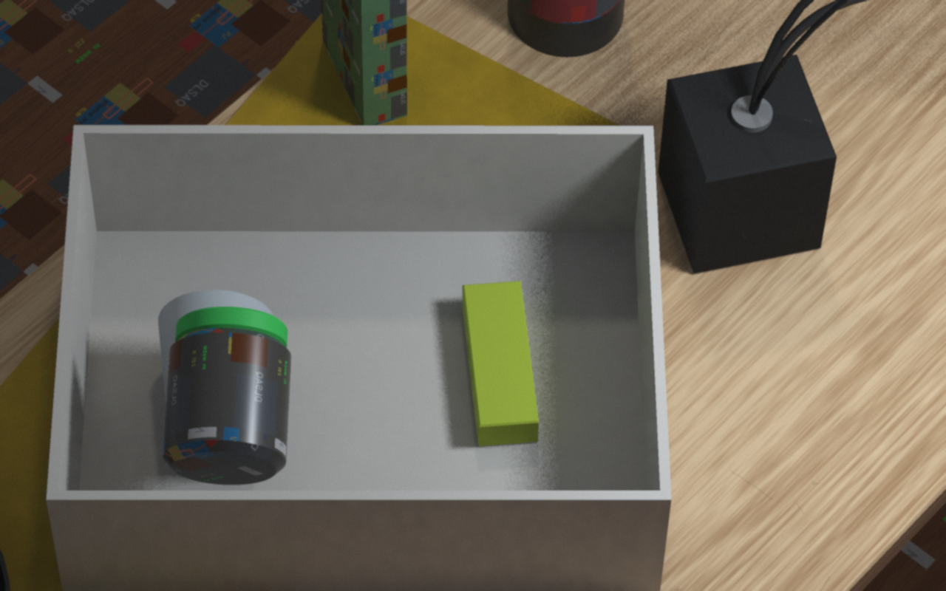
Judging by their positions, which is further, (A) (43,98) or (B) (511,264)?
(A) (43,98)

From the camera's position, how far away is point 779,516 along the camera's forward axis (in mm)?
2281

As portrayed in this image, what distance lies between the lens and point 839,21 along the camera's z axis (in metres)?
2.524

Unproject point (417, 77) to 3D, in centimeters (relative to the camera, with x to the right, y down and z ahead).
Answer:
(-4.1, -16.2, 248.7)

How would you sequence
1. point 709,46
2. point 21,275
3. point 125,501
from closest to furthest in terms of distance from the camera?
point 125,501 < point 709,46 < point 21,275

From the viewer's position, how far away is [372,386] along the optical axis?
91.74 inches

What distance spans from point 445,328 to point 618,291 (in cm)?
12.7

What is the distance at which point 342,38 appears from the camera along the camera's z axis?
2.434 metres

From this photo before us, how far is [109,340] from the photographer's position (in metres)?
2.348

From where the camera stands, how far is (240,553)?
2199mm

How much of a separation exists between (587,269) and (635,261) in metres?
0.036

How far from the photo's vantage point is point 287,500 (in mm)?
2143

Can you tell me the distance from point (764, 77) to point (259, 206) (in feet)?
1.214

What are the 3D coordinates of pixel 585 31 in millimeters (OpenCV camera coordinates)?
(83, -196, 2479)

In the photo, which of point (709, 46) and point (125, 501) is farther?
point (709, 46)

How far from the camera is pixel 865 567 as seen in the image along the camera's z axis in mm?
2259

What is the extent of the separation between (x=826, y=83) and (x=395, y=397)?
42.4cm
